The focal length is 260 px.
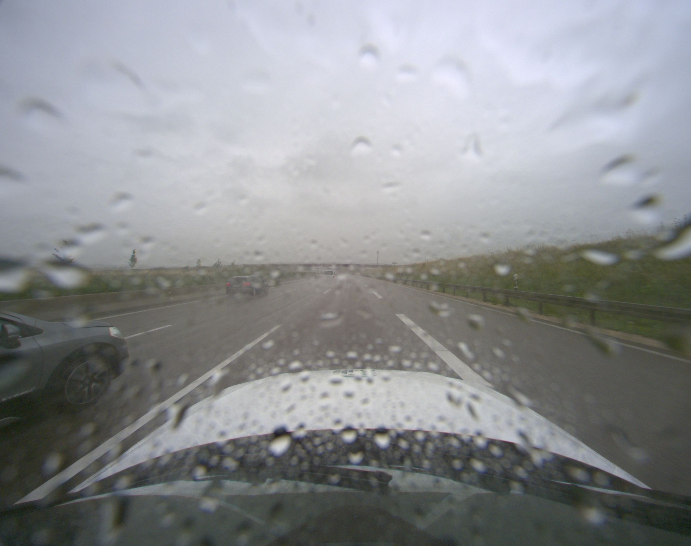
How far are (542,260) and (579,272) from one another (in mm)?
4923

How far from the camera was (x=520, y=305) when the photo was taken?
1217 centimetres

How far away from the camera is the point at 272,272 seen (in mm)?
37540

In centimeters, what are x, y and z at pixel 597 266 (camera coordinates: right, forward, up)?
(1219, 1277, 24)

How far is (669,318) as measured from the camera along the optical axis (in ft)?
17.3

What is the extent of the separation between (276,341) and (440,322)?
4.62 meters

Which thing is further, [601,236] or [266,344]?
[601,236]

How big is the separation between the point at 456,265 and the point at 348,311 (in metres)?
24.6

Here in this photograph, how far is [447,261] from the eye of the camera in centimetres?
3637

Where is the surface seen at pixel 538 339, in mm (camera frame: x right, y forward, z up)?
(4100, 5619, -1463)

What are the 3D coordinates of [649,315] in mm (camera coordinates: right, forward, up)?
(6482, 5612, -949)

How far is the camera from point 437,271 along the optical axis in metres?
34.2

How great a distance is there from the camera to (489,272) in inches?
871

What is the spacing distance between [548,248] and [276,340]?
20655 mm

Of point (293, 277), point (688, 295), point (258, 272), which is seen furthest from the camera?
point (293, 277)

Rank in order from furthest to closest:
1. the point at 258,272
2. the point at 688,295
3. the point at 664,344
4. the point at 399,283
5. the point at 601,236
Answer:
the point at 399,283, the point at 258,272, the point at 601,236, the point at 688,295, the point at 664,344

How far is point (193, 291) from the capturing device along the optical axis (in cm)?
1730

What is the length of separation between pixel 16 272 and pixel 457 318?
39.7 metres

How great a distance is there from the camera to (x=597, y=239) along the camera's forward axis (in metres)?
15.7

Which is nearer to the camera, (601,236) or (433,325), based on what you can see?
(433,325)

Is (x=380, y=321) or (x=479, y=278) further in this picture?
(x=479, y=278)

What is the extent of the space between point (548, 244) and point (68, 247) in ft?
168

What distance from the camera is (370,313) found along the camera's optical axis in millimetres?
9790
